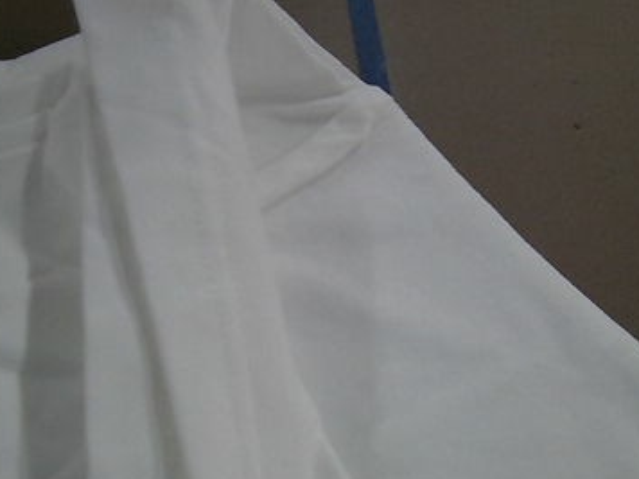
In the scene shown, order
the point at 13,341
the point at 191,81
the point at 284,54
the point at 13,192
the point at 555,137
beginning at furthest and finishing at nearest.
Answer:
the point at 555,137
the point at 284,54
the point at 191,81
the point at 13,192
the point at 13,341

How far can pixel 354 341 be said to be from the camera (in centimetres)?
22.6

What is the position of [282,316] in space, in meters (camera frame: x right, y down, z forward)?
(-0.010, 0.021, 0.223)

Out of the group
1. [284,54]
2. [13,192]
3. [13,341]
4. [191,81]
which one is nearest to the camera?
[13,341]

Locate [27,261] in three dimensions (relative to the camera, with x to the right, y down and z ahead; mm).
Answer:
(-75, 5, 208)

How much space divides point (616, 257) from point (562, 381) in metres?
0.05

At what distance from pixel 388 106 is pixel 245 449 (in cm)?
12.8

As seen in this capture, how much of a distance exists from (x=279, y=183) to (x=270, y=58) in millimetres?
48

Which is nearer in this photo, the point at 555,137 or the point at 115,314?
the point at 115,314

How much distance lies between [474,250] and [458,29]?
9.4 centimetres

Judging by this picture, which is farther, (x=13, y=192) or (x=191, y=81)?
(x=191, y=81)

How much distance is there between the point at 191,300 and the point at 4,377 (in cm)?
5.1

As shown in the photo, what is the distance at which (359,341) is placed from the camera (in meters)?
0.23

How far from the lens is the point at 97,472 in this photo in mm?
186

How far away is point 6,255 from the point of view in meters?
0.21

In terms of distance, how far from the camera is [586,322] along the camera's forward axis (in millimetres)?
253

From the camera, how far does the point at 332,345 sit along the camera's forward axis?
0.22 meters

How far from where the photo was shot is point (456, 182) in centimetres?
26.8

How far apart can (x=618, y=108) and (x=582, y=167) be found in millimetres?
36

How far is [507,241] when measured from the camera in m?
0.26

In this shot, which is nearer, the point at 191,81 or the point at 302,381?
the point at 302,381

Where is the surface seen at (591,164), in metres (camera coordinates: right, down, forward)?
(0.092, -0.025, 0.292)

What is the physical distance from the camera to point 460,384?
0.751 ft
